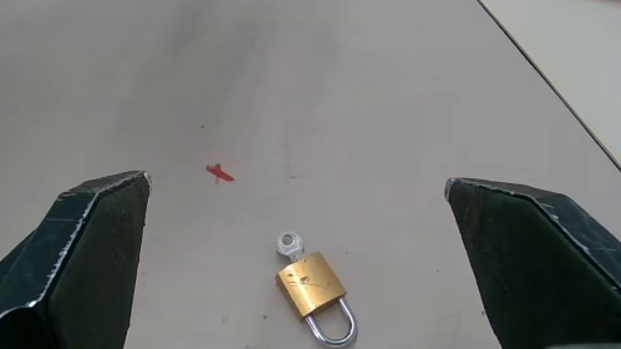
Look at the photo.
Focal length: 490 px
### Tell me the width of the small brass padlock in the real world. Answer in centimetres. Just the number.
2.3

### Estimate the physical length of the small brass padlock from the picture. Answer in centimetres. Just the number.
5.4

